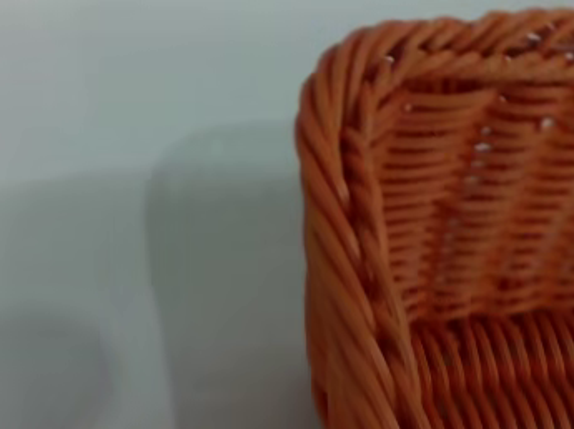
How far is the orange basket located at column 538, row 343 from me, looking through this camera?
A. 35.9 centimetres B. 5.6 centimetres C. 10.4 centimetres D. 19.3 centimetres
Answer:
A
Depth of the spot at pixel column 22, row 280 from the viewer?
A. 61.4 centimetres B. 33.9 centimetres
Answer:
B
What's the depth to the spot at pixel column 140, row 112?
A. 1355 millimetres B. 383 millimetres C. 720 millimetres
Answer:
B
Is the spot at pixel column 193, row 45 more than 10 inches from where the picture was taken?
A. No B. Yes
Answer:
B
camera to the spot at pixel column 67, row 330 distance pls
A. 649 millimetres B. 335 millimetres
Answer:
B
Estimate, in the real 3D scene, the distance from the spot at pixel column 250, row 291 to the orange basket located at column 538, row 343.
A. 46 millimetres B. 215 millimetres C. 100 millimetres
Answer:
C
